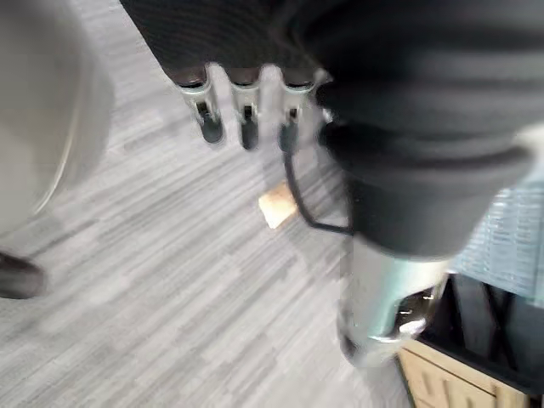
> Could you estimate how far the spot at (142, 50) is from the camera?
The range from the camera to the spot at (142, 50) is 55 cm.
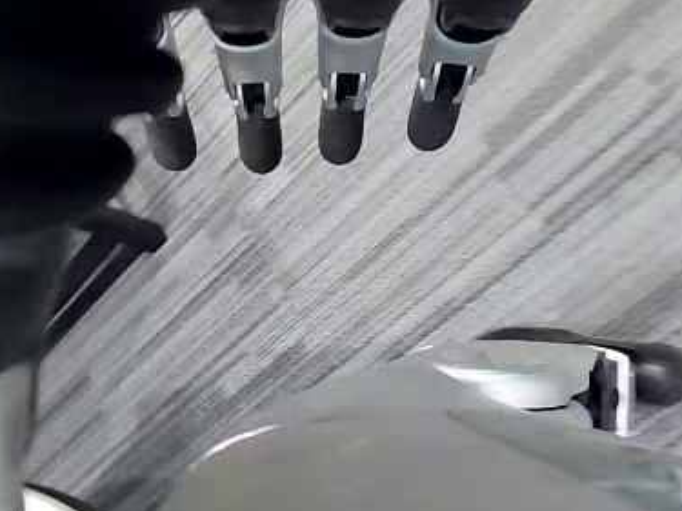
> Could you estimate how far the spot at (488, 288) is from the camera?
The range from the camera to the spot at (488, 288) is 63 cm.
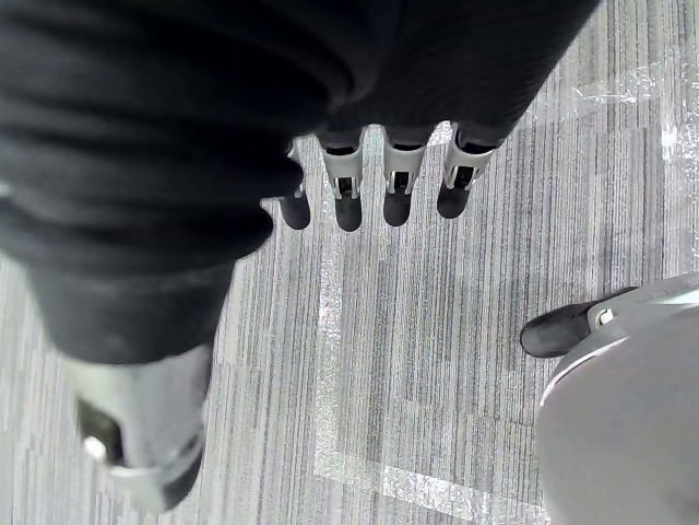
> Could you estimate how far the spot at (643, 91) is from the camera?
The range from the camera to the spot at (643, 91) is 52 cm.
